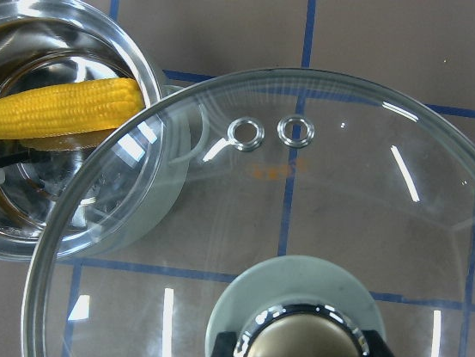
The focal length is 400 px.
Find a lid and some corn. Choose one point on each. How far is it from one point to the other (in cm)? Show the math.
Lid: at (279, 187), depth ~ 45.0 cm
Corn: at (90, 105), depth ~ 38.4 cm
Difference across the image ~ 19.9 cm
Depth difference = 45.0 - 38.4 = 6.6 cm
Straight-line distance = sqrt(difference across the image**2 + depth difference**2) = sqrt(19.9**2 + 6.6**2) = 21.0 cm
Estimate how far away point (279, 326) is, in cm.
13.1
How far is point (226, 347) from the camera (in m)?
0.14
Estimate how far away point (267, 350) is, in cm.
13.0
